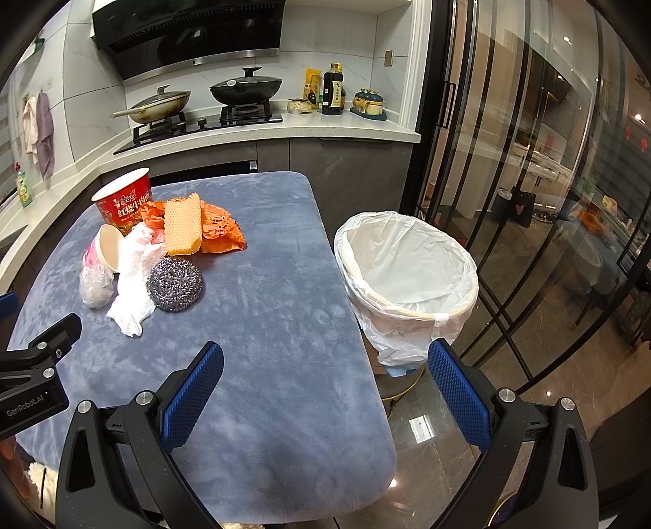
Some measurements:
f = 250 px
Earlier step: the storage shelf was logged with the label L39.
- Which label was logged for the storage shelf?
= The storage shelf was logged with the label L39.
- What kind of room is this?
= It is a kitchen with a stove and a long counter.
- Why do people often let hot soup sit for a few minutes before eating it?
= They let it cool so that it doesn't burn their mouth.
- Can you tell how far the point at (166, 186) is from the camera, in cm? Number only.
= 55.4
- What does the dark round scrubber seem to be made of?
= Coiled metal wire
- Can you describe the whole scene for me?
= Several items, including a sponge, crumpled wrappers and paper containers, are gathered on a table, with an open lined bin beside it. Behind them, a counter curves around with two pans on a stove under a black hood. Dark gripper parts show along the lower edges, and a glass partition with dark bars is on the right.
